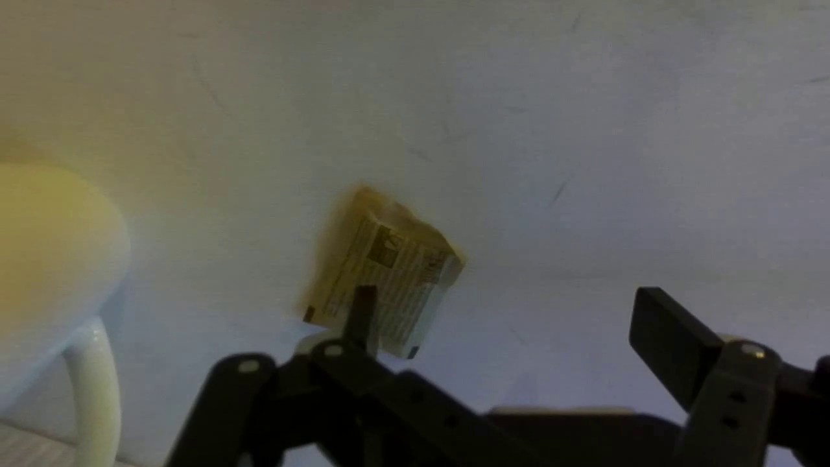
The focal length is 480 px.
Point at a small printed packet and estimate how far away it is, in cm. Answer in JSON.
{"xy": [408, 279], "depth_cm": 19.2}
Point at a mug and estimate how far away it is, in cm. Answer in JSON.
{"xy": [52, 272], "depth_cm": 14.6}
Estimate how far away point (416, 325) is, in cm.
20.0
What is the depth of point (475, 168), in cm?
18.3
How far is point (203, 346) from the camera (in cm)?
20.3
